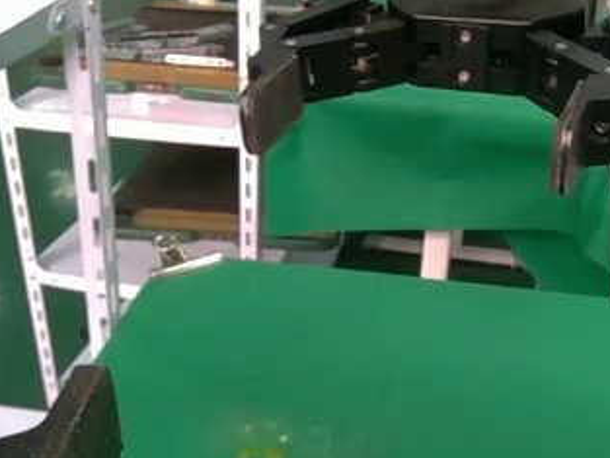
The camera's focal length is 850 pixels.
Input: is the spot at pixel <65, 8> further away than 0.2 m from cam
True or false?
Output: True.
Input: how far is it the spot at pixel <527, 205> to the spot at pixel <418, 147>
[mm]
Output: approx 205 mm
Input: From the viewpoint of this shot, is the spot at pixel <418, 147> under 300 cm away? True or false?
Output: True.
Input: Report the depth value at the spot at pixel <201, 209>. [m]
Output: Looks like 1.793 m.
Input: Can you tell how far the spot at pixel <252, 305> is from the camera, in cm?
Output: Depth: 75.3 cm.
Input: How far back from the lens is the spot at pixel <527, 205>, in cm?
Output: About 137.2 cm.
